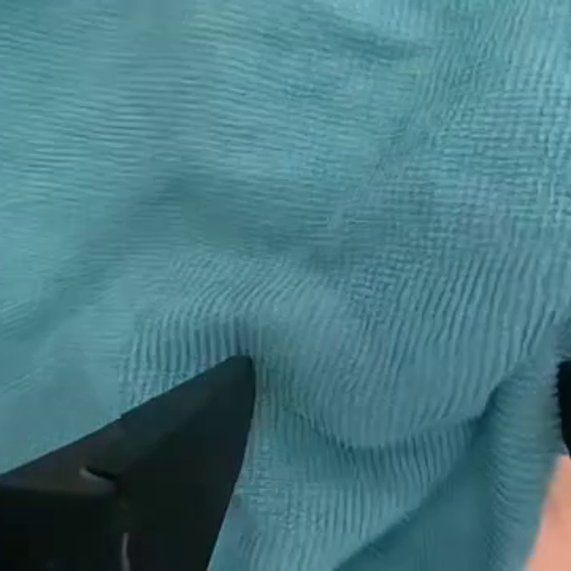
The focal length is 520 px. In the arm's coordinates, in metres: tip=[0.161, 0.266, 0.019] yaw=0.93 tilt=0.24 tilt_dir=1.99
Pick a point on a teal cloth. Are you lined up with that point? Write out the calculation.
Teal cloth: pixel (335, 187)
Going straight down, the gripper lands at: (412, 375)
Offset right in the picture ≈ -0.015 m
Offset up in the picture ≈ 0.039 m
Picture right, in the arm's axes = (cos(yaw), sin(yaw)) = (cos(0.93), sin(0.93)) = (0.598, 0.802)
Picture up, in the arm's axes = (-sin(yaw), cos(yaw)) = (-0.802, 0.598)
Move = offset right · picture right + offset up · picture up = -0.015 · (0.598, 0.802) + 0.039 · (-0.802, 0.598) = (-0.040, 0.011) m
Goal = tip + move = (0.161, 0.266) + (-0.040, 0.011) = (0.121, 0.277) m
Length of the move = √((-0.040)² + 0.011²) = 0.041 m
Lined up (within 0.02 m)? 0.041 ≥ 0.02, so no
